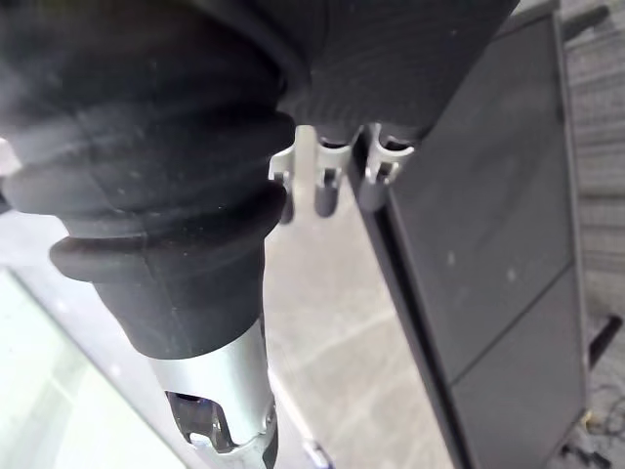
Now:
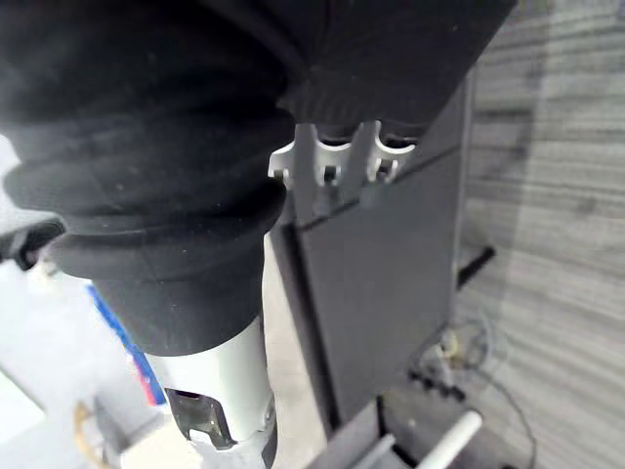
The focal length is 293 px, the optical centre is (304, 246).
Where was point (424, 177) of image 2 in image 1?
[549, 296]
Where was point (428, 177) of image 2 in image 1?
[552, 293]
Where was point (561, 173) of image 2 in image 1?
out of view
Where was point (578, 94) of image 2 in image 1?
out of view
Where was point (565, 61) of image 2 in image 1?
out of view
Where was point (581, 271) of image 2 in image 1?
out of view
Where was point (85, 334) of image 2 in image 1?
hidden
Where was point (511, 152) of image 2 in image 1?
out of view
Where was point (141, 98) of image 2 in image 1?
on the gripper
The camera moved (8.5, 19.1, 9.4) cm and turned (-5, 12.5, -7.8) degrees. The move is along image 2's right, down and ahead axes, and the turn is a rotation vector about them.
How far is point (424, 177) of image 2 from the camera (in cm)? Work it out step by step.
In image 1: (549, 296)
Lens distortion: small
With the camera's turn undone = (549, 296) rotated by (5, -12.5, 7.8) degrees = (448, 289)
Disparity in y = 289 - 177 = 112 px
Pixels from centre = 289 - 246 = 43 px
Depth = (focal length · move down - pixels from centre · move ahead) / disparity = (293 · 19.1 - 43 · 9.4) / 112 = (5596.3 - 404.2) / 112 = 5192.1 / 112 = 46.4 cm
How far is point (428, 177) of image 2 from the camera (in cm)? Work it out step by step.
In image 1: (552, 293)
Lens distortion: small
With the camera's turn undone = (552, 293) rotated by (5, -12.5, 7.8) degrees = (451, 287)
Disparity in y = 287 - 177 = 110 px
Pixels from centre = 287 - 246 = 41 px
Depth = (focal length · move down - pixels from centre · move ahead) / disparity = (293 · 19.1 - 41 · 9.4) / 110 = (5596.3 - 385.4) / 110 = 5210.9 / 110 = 47.4 cm
